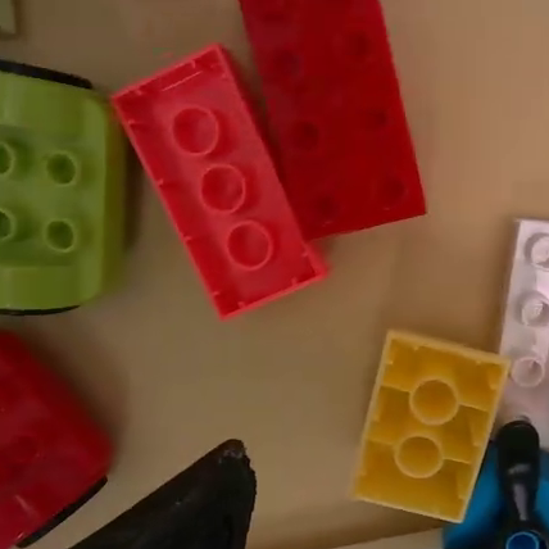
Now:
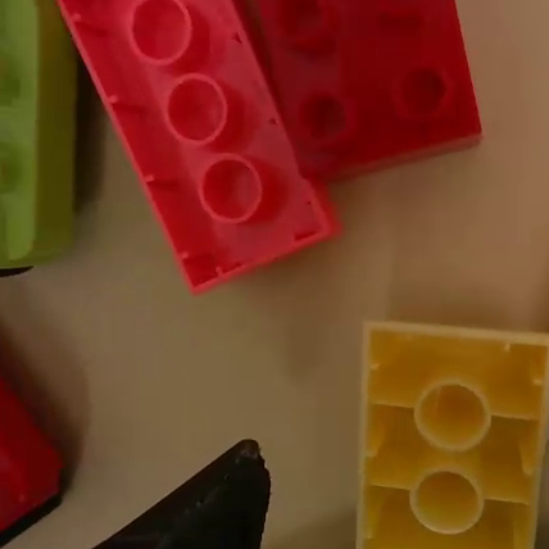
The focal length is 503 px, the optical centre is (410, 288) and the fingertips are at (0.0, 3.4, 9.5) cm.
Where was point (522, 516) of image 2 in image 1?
[466, 472]
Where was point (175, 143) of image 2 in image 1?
[205, 212]
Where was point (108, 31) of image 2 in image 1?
[156, 132]
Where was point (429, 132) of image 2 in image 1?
[393, 217]
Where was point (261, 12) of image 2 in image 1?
[278, 136]
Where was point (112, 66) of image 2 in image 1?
[159, 157]
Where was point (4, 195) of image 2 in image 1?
[80, 253]
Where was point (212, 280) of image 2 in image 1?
[236, 311]
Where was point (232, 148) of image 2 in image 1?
[249, 217]
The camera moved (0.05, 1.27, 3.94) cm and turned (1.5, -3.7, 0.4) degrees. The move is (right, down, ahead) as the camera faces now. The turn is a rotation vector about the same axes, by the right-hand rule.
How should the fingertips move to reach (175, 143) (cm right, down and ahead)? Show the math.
Match in image 1: (205, 212)
Lens distortion: small
Corrected for the turn = (205, 212) rotated by (-1.5, 3.7, -0.4) degrees = (242, 228)
Parallax in y = 228 - 143 = 85 px
Pixels from centre = 228 - 288 = -60 px
Depth = (focal length * move down - pixels from centre * move ahead) / parallax = (503 * 1.27 - (-60) * 3.94) / 85 = (638.81 - (-236.4)) / 85 = 875.21 / 85 = 10.3 cm
Right of the camera = (x - centre x) * depth / focal length = (175 - 410) * 10.3 / 503 = -4.8 cm
Down from the camera = (y - centre y) * depth / focal length = (143 - 288) * 10.3 / 503 = -3.0 cm
From the fingertips = (right, down, depth) - fingertips = (-4.8, -3.0, 10.3) - (0.0, 3.4, 9.5) = (-4.8, -6.4, 0.8) cm
If I closed now, would that point be between the fingertips? no
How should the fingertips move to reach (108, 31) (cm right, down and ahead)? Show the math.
Match in image 1: (156, 132)
Lens distortion: small
Corrected for the turn = (156, 132) rotated by (-1.5, 3.7, -0.4) degrees = (196, 152)
Parallax in y = 152 - 31 = 121 px
Pixels from centre = 152 - 288 = -136 px
Depth = (focal length * move down - pixels from centre * move ahead) / parallax = (503 * 1.27 - (-136) * 3.94) / 121 = (638.81 - (-535.84)) / 121 = 1174.65 / 121 = 9.7 cm
Right of the camera = (x - centre x) * depth / focal length = (108 - 410) * 9.7 / 503 = -5.8 cm
Down from the camera = (y - centre y) * depth / focal length = (31 - 288) * 9.7 / 503 = -5.0 cm
From the fingertips = (right, down, depth) - fingertips = (-5.8, -5.0, 9.7) - (0.0, 3.4, 9.5) = (-5.8, -8.4, 0.2) cm
If I closed now, would that point be between the fingertips? no
